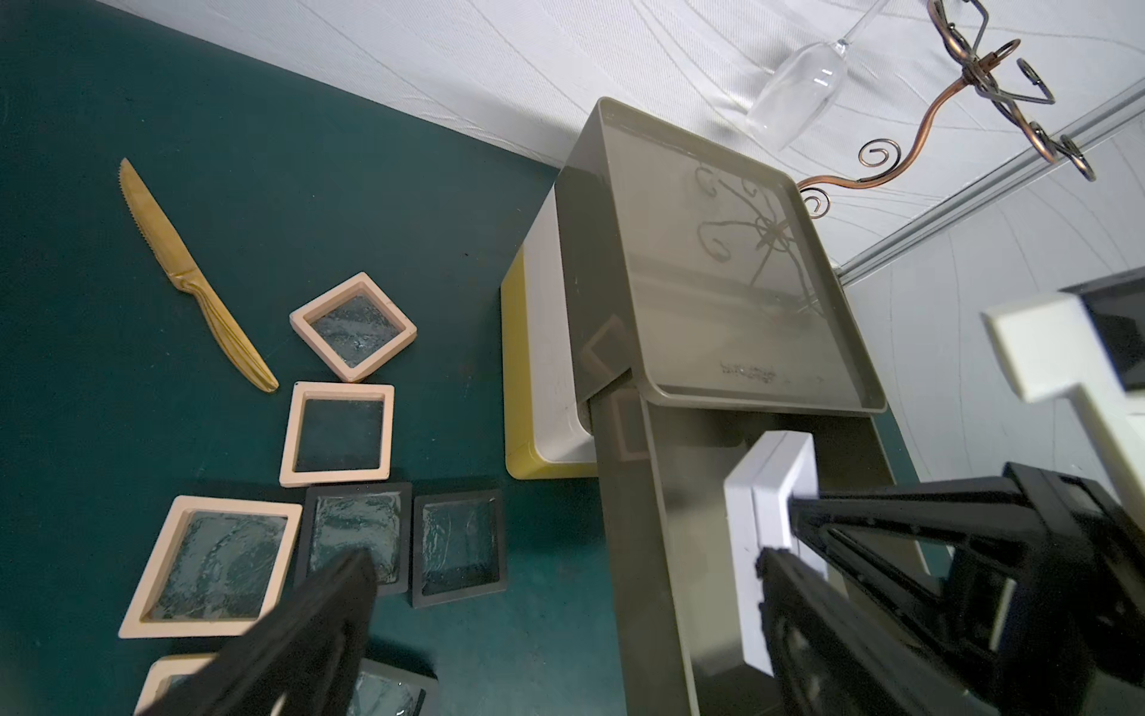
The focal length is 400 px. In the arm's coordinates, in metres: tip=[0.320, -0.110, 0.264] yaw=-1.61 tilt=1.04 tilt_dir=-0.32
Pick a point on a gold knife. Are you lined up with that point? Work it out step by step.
Gold knife: at (157, 230)
Going straight down, the gripper lands at: (426, 584)
Gap right in the picture ≈ -0.238 m
Gap up in the picture ≈ 0.225 m
Picture right, in the arm's axes = (cos(yaw), sin(yaw)) = (cos(-1.61), sin(-1.61)) = (-0.039, -0.999)
Picture up, in the arm's axes = (-sin(yaw), cos(yaw)) = (0.999, -0.039)
Move = gap right · picture right + gap up · picture up = -0.238 · (-0.039, -0.999) + 0.225 · (0.999, -0.039) = (0.234, 0.229) m
New position = tip + move = (0.320, -0.110) + (0.234, 0.229) = (0.554, 0.119) m
Length of the move = √(0.234² + 0.229²) = 0.327 m
Lined up (within 0.02 m)? 0.327 ≥ 0.02, so no
